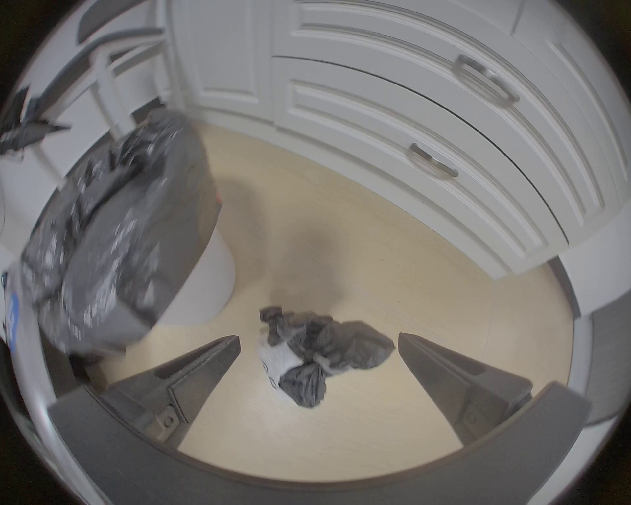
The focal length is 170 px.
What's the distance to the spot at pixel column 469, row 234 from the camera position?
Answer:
32.9 cm
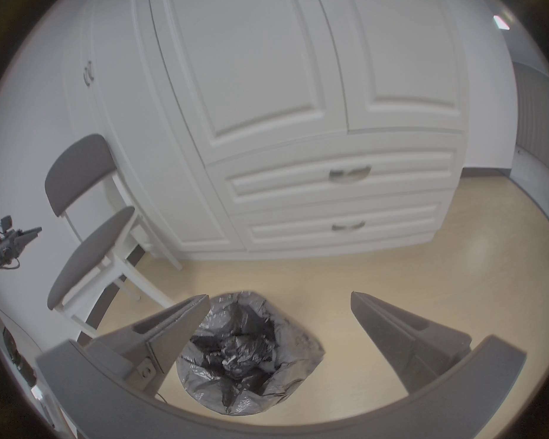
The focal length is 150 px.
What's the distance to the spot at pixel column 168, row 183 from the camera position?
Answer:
47.1 cm
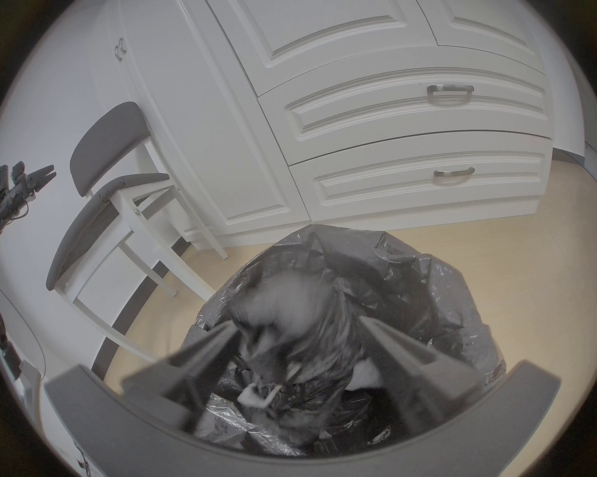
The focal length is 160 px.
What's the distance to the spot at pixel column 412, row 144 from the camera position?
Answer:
26.7 cm
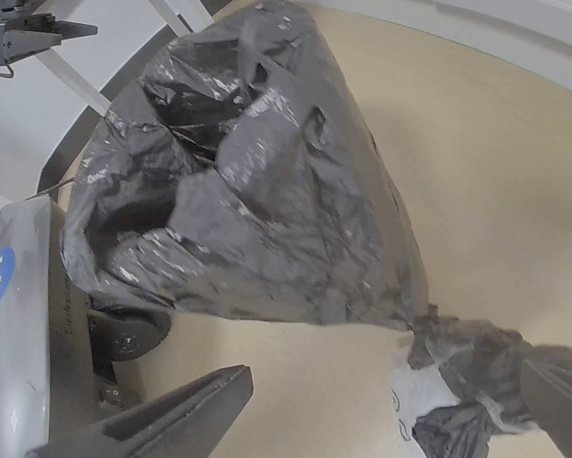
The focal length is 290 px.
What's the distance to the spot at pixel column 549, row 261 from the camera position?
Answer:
21.1 cm
